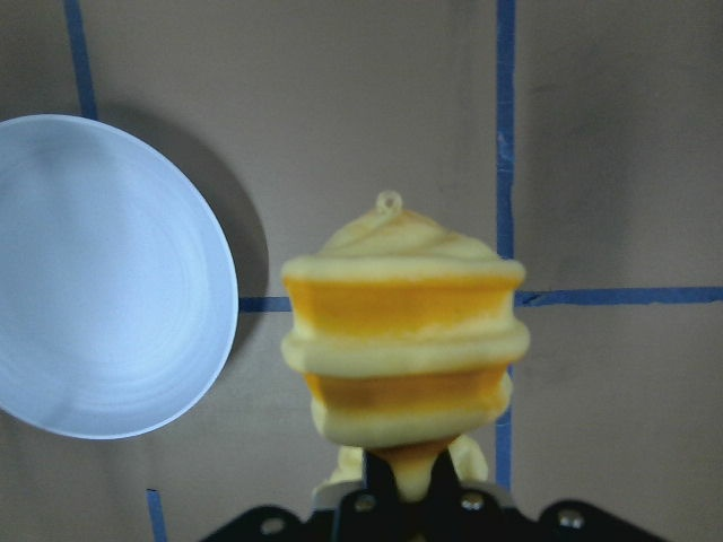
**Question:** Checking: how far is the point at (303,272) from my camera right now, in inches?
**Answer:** 4.3 inches

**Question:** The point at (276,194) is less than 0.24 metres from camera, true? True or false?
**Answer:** false

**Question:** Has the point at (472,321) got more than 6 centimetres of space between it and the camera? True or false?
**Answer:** true

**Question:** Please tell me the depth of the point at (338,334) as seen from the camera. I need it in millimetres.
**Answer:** 109 millimetres

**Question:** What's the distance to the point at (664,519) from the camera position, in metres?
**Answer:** 0.347 metres

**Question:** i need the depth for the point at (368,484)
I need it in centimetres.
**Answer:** 12.4 centimetres

